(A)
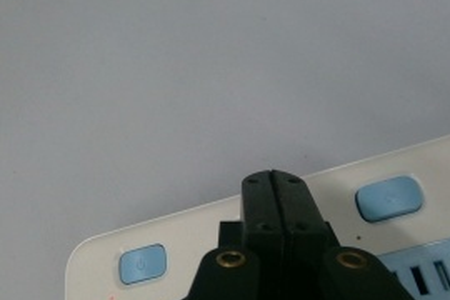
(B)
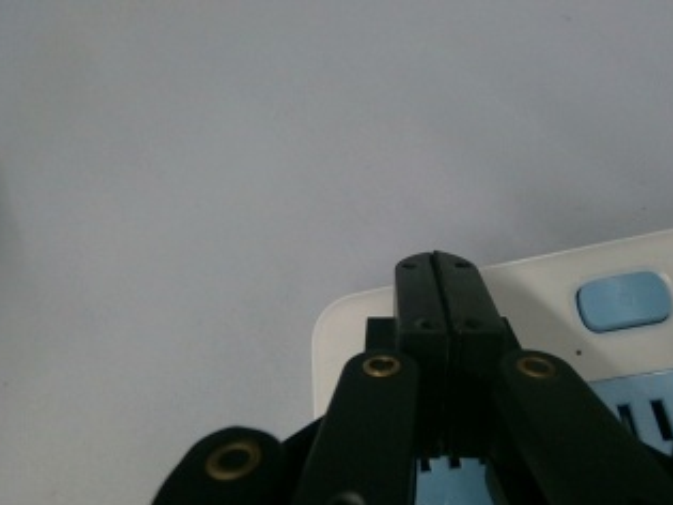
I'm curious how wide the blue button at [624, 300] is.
1.2 centimetres
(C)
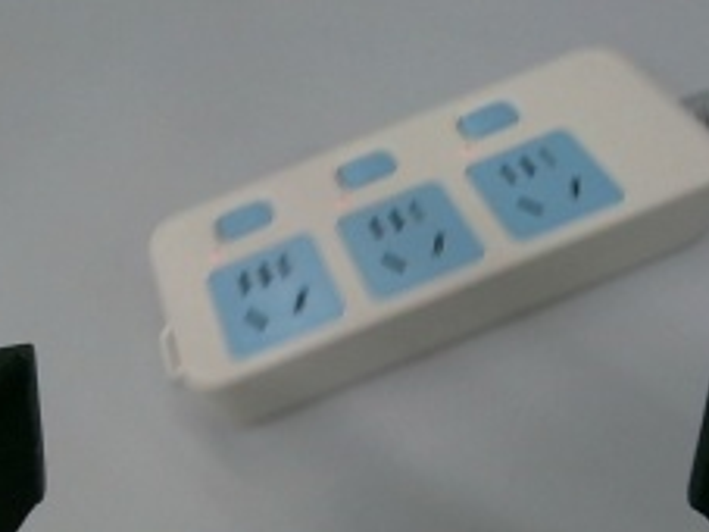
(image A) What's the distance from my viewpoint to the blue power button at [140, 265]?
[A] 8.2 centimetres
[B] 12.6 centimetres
[B]
